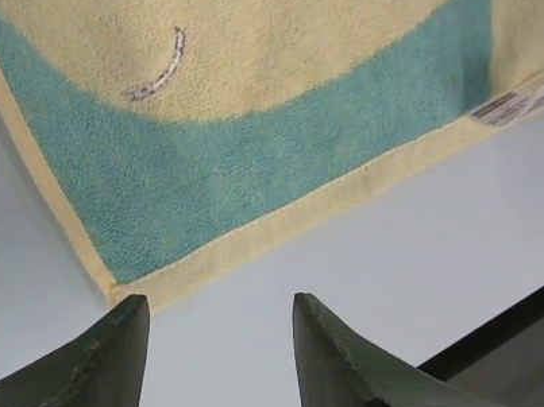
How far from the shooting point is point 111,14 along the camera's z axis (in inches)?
6.45

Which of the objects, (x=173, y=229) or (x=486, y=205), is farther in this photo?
(x=486, y=205)

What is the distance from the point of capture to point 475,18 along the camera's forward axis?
23.4 centimetres

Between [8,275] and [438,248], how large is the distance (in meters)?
0.20

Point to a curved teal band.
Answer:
(270,147)

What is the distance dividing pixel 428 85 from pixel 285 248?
0.09m

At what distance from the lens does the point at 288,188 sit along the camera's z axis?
0.21 m

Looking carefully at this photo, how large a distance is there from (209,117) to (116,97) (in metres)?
0.03

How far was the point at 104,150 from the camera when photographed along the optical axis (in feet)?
0.57

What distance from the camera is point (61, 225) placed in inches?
6.94

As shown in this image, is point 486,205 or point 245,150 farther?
point 486,205

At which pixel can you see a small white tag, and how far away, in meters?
(531, 97), 0.263 meters

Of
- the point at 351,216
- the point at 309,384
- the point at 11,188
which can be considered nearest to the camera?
the point at 309,384

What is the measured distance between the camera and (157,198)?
186mm

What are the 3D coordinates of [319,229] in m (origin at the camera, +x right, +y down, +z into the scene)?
(0.020, 0.010, 0.230)

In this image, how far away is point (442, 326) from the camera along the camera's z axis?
294 millimetres

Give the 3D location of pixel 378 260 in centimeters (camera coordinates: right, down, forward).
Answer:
(4.9, 2.5, 25.3)

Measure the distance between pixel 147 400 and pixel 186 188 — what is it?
0.09 metres

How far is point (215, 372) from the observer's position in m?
0.23
